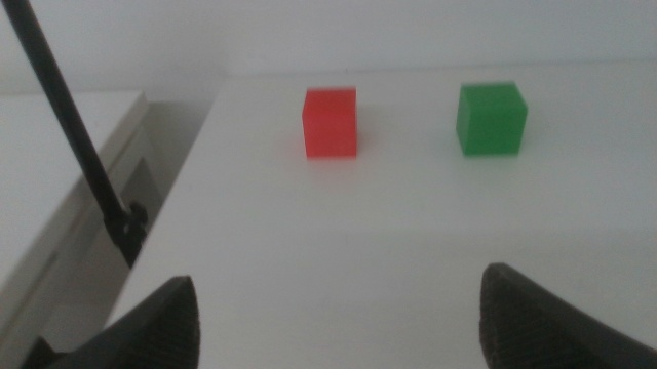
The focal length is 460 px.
1. Teleop here, how wide is the green cube at (492, 119) so I can set the jaws?
A: 37mm
B: 62mm
C: 105mm
B
2. How wide is the red cube at (329, 122) from the gripper's point of view?
A: 50mm
B: 71mm
C: 35mm
D: 101mm
A
3. Guess the length of the red cube at (329, 122).
A: 72mm
B: 145mm
A
4. Guess how far the thin dark rod is from the lens.
A: 420mm
B: 226mm
A
5. Tell me the distance between the camera and the green cube at (492, 119).
A: 419mm
B: 239mm
A
